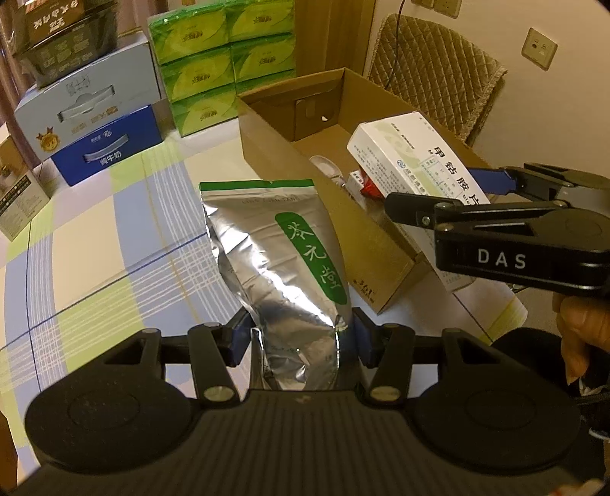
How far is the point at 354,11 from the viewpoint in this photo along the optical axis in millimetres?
686

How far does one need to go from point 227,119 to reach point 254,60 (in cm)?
13.6

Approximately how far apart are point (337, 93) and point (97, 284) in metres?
0.511

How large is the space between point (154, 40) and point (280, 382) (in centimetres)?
49.7

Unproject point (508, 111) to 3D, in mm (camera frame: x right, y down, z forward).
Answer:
(574, -371, 578)

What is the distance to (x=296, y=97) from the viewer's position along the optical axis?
42.3cm

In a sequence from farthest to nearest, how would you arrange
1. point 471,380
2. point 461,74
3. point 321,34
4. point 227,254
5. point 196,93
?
point 321,34 > point 461,74 > point 196,93 > point 227,254 > point 471,380

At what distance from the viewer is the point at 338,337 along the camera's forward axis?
120 millimetres

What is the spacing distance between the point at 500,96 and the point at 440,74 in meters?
0.184

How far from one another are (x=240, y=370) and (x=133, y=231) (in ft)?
0.878

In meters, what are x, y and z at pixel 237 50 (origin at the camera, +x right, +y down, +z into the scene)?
(-0.117, -0.349, 0.417)

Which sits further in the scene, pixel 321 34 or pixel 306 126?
pixel 321 34

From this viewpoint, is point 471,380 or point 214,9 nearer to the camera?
point 471,380

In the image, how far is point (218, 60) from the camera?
41.8cm

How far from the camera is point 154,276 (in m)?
0.349

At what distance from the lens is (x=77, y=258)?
1.151 ft

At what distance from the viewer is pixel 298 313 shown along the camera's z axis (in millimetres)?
125

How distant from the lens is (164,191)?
0.429 metres

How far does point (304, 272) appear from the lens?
0.438ft

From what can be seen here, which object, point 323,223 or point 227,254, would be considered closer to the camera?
point 227,254

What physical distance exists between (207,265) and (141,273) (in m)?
0.100

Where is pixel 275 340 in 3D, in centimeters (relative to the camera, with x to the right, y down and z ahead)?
(-1.3, 4.5, 12.9)

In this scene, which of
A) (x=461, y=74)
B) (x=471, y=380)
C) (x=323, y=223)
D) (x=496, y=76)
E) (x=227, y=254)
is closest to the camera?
(x=471, y=380)
